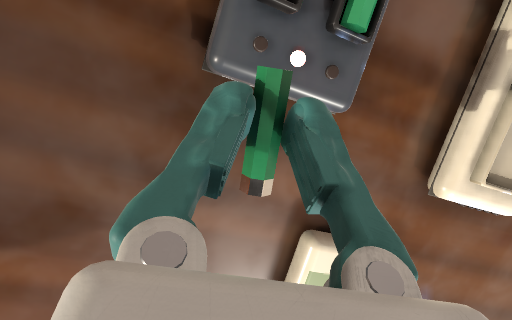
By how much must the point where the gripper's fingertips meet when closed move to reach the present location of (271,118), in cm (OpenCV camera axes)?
(0.1, 0.3, -0.7)

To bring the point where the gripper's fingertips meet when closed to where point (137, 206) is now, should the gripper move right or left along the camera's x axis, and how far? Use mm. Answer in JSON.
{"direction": "left", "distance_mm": 32}

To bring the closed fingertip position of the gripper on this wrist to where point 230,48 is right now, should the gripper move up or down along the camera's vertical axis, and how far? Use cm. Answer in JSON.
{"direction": "up", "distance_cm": 3.9}

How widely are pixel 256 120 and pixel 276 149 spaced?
0.014 metres

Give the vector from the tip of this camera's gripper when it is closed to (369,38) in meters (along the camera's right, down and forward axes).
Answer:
(0.056, -0.047, 0.045)

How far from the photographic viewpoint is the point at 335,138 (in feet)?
0.354

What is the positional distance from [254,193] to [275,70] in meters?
0.047

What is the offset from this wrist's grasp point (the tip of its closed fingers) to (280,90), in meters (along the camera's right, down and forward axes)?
(0.004, -0.007, -0.010)

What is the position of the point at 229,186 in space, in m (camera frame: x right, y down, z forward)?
(-0.018, 0.018, 0.214)

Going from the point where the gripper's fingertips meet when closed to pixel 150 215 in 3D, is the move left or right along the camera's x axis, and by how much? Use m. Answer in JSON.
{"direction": "left", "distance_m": 0.029}

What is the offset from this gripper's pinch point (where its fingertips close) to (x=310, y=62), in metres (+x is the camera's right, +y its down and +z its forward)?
(0.025, -0.035, 0.049)

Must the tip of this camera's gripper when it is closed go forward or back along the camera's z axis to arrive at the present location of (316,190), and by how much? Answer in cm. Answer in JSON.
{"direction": "back", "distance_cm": 2.6}

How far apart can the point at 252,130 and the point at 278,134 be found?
1.0 cm

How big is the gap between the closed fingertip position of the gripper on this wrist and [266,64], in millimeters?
54

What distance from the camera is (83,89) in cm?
17.6

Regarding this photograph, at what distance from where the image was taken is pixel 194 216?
212 mm

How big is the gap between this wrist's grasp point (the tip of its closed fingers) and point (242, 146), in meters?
0.089

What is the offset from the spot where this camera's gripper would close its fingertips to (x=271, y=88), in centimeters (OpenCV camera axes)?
(0.1, -0.8, -1.0)

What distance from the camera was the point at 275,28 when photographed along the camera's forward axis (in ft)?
0.529

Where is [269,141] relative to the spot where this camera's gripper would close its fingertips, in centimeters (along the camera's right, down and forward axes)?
(0.0, 1.1, -0.5)
